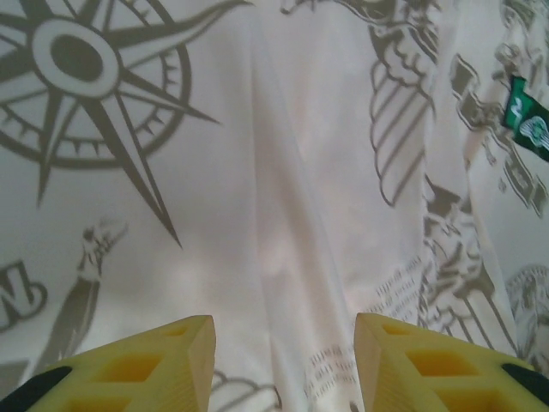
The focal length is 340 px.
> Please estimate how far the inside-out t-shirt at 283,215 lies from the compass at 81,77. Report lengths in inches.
~3.4 in
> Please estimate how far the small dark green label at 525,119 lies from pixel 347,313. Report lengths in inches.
~7.5 in
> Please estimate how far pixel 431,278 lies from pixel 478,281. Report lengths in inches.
~1.7 in
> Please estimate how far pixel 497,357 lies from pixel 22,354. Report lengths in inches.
~5.0 in
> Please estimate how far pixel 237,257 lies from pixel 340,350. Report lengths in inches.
~2.6 in
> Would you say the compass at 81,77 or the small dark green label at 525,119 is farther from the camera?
Farther: the small dark green label
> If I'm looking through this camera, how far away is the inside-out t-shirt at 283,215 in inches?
I'd estimate 5.6 in.
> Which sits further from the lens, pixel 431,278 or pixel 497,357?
I think pixel 431,278.
